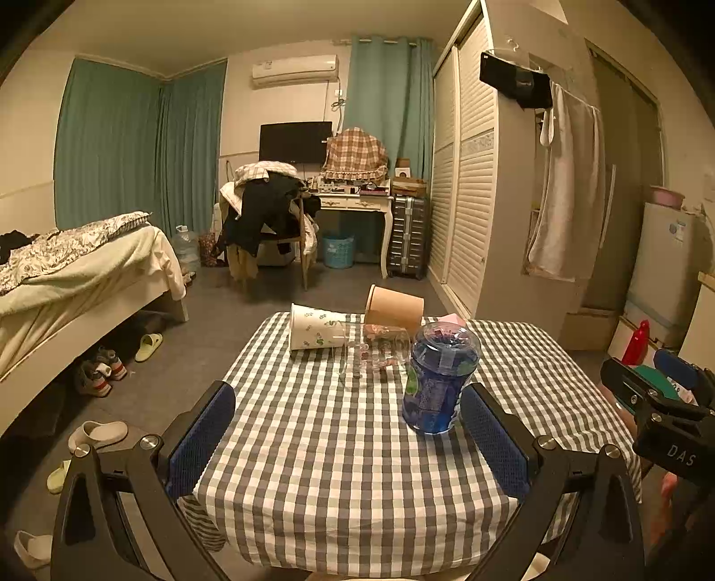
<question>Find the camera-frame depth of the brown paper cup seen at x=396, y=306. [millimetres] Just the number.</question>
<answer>409</answer>
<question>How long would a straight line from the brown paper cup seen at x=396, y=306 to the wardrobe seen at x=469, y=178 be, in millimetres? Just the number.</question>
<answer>1460</answer>
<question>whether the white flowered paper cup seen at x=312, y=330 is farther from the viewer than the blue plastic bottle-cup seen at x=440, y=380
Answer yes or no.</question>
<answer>Yes.</answer>
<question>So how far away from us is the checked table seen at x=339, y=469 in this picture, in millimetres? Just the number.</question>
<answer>226</answer>
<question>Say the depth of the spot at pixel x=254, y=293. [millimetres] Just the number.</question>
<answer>1918</answer>
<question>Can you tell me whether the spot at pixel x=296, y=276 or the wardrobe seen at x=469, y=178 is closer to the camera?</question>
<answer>wardrobe seen at x=469, y=178</answer>
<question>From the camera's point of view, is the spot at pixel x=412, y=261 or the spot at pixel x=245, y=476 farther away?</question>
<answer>spot at pixel x=412, y=261</answer>
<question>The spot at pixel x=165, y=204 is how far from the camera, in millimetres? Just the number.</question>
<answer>2729</answer>
